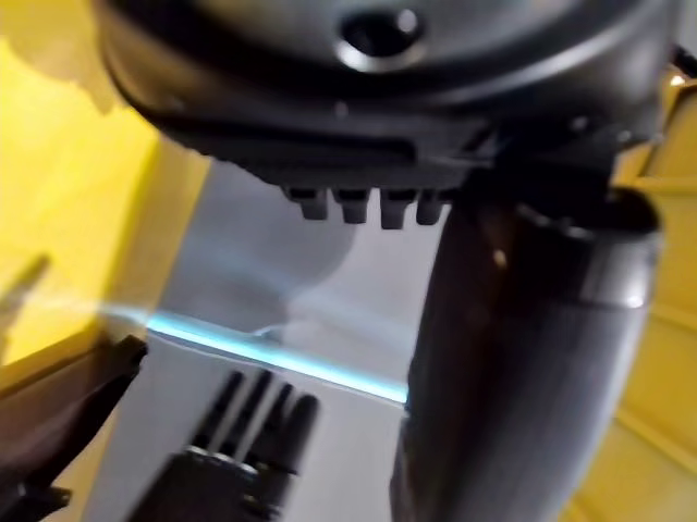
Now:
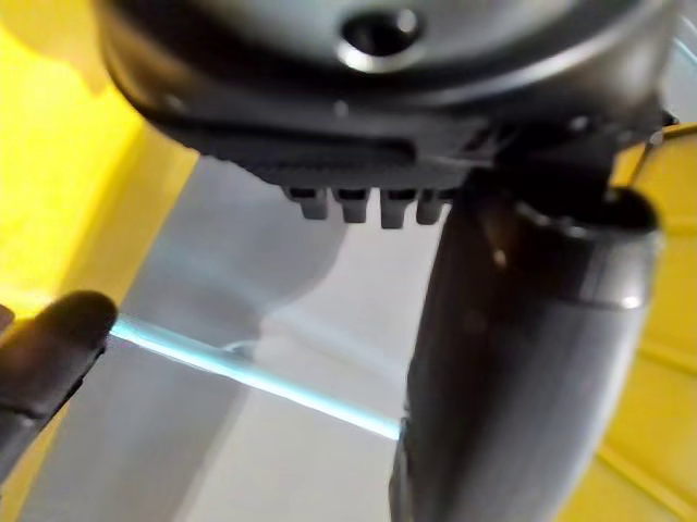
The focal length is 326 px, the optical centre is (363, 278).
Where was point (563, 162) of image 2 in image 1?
on the gripper
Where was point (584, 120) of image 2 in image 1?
on the gripper
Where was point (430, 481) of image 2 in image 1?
on the gripper
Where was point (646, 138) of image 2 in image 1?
on the gripper
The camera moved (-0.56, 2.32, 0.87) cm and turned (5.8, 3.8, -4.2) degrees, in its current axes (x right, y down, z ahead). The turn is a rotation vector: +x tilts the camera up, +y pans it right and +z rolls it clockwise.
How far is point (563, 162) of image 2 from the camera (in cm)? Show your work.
Same point in image 1: it moves with the camera, so can't triangulate
Estimated depth: about 5.1 cm
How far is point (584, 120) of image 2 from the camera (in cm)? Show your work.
Same point in image 1: it moves with the camera, so can't triangulate
Estimated depth: about 4.8 cm
